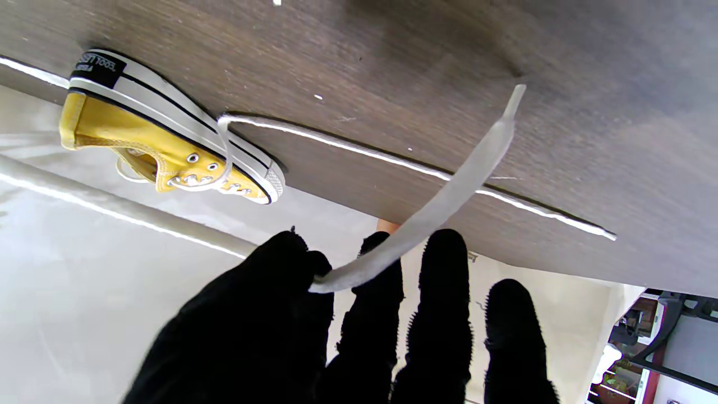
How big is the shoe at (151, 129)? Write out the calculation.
Physical size ≈ 19.2 cm
Endpoints: (69, 88), (280, 195)
Size in pixels = √((280 - 69)² + (195 - 88)²) = 237 px
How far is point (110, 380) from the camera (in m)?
0.400
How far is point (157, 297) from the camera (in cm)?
41.5
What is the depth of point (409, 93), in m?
0.136
